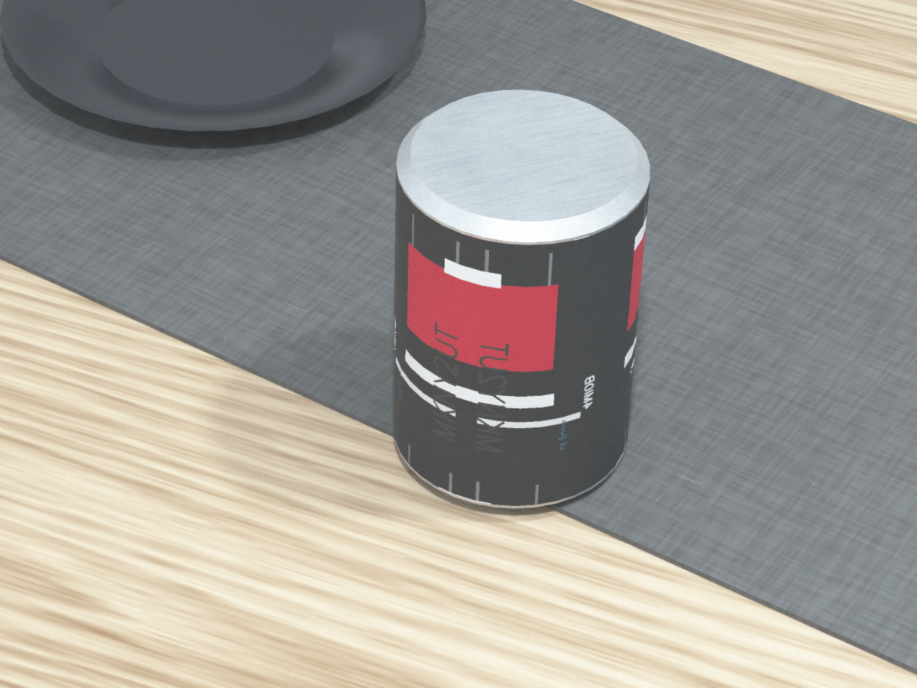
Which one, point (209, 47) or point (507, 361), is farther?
point (209, 47)

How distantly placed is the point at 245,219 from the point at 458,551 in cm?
17.8

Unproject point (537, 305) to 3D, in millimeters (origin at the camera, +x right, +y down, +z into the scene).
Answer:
(23, -11, 749)

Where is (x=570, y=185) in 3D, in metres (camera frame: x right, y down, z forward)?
(0.032, -0.045, 0.748)

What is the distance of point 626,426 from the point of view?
81.3 centimetres

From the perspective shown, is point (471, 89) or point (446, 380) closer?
point (446, 380)

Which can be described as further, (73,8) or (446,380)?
(73,8)

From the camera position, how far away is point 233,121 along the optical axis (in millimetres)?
934

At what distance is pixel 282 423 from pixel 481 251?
0.416 feet

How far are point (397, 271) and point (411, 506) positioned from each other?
7.8 centimetres

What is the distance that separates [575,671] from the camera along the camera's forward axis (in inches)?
29.74

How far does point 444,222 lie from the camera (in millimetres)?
740

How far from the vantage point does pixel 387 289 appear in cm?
88.7

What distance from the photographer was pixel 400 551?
2.597ft

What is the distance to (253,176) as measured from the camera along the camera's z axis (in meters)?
0.934

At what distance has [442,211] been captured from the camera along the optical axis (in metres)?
0.741

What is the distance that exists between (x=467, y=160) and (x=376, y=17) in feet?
0.829

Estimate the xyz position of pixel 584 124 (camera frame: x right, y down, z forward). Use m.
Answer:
(0.037, -0.064, 0.772)

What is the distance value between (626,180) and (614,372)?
6.4 centimetres

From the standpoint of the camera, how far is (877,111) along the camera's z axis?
97.6cm

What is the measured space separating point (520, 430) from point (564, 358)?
0.094 feet
